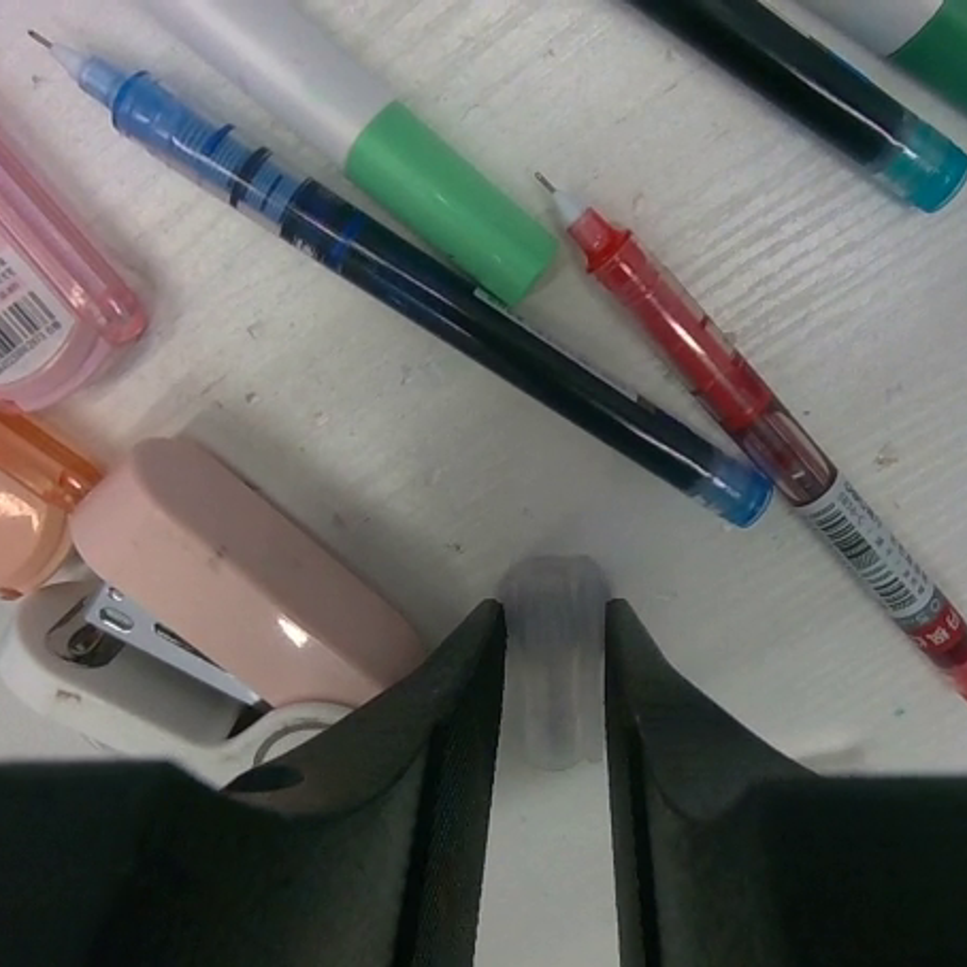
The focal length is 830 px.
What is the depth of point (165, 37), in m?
0.111
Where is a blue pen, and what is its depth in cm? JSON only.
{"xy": [452, 305], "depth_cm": 12.1}
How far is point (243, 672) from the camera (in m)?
0.125
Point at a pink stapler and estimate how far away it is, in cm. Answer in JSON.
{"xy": [248, 571], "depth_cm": 12.2}
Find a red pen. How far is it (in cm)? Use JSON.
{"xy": [780, 448], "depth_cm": 13.3}
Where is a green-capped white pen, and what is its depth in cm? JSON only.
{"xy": [439, 197], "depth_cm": 11.4}
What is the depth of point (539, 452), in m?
0.139
